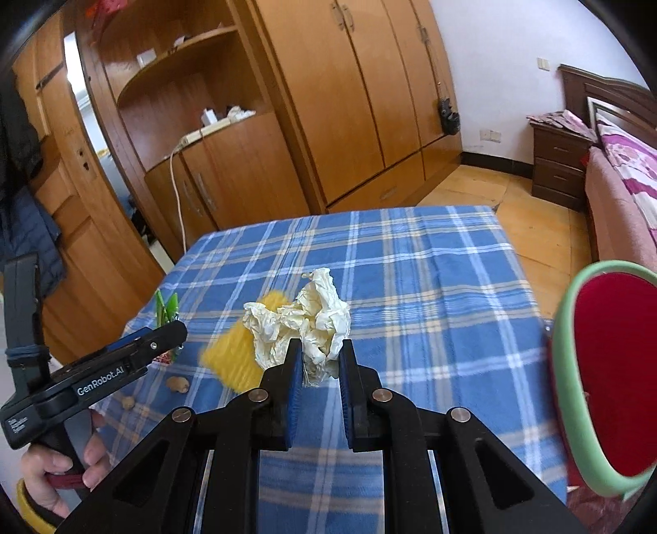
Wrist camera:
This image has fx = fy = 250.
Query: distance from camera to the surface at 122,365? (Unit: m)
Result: The depth is 0.104 m.
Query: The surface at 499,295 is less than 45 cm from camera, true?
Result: yes
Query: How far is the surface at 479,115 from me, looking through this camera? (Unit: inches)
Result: Close to 54.2 in.
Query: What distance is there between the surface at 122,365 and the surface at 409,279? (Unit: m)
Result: ~0.264 m
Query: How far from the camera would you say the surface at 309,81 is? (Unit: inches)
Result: It's about 26.4 in away.
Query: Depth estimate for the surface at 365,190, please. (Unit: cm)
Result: I'd say 104.8 cm.
